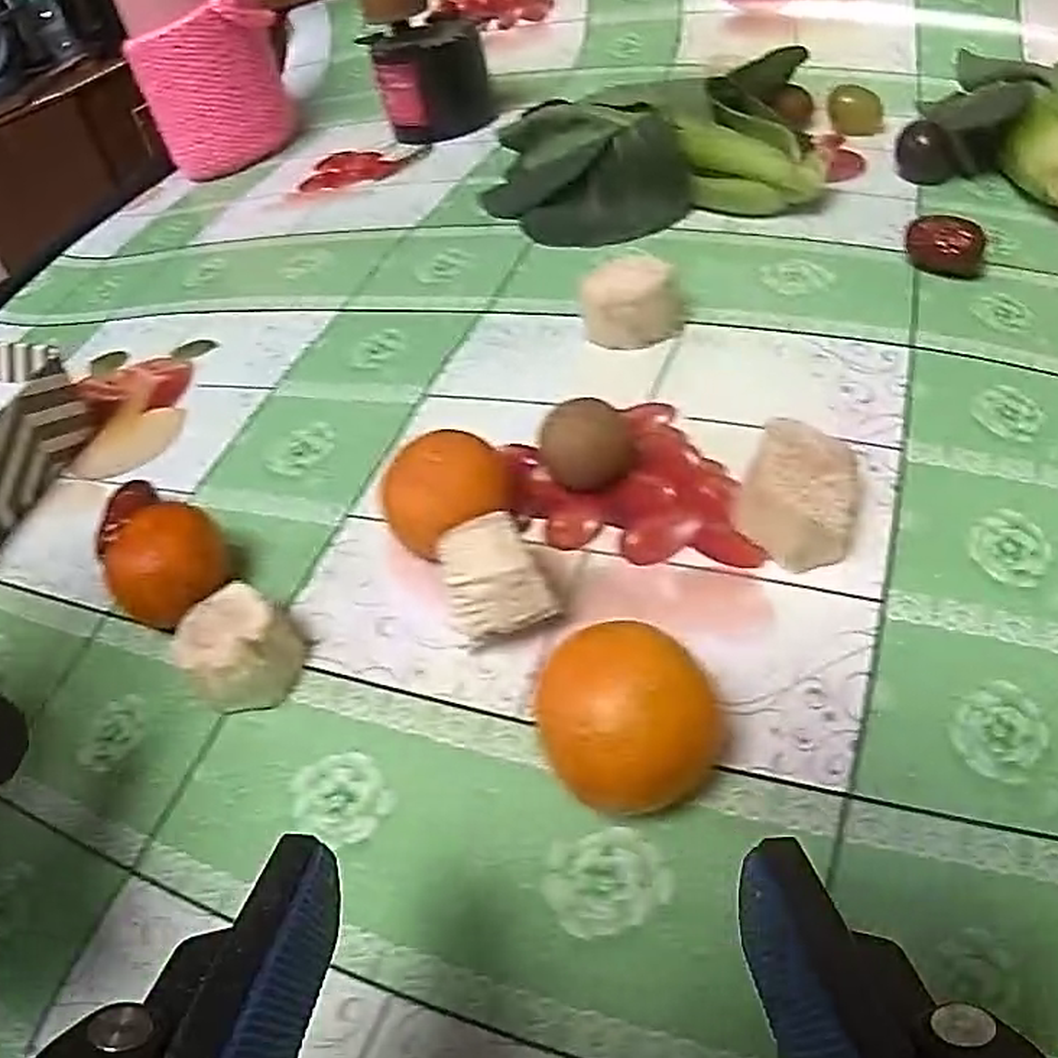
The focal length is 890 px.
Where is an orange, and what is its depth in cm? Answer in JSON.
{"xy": [626, 710], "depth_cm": 14.5}
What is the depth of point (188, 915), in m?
0.164
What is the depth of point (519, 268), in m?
0.294
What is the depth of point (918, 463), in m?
0.202
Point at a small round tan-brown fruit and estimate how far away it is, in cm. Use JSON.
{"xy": [586, 441], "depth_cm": 20.3}
